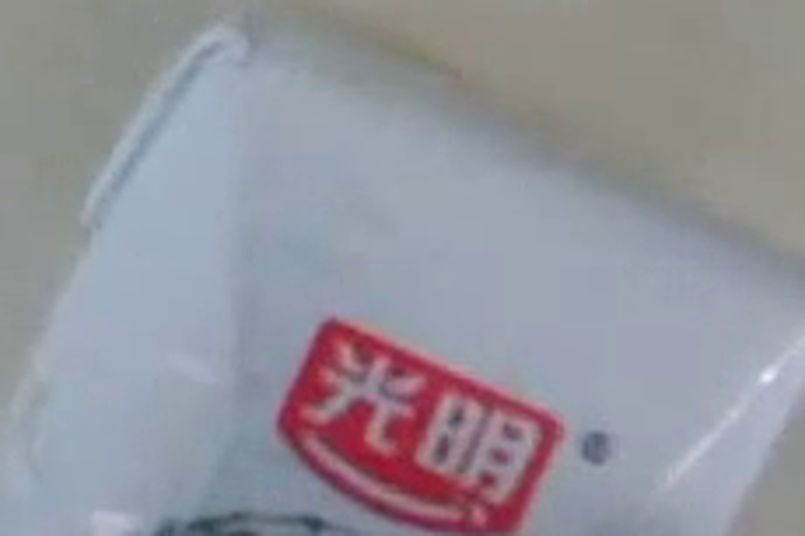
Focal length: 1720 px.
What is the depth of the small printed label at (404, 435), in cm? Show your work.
Real span ≈ 1.7 cm
Endpoints: (295, 386), (534, 495)
Span in the image = √((534 - 295)² + (495 - 386)²) = 263 px
Distance = focal length × real span / span in the image = 1720 × 1.7 / 263 = 11.1 cm
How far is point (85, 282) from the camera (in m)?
0.113
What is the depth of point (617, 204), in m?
0.113
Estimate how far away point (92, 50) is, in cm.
15.1
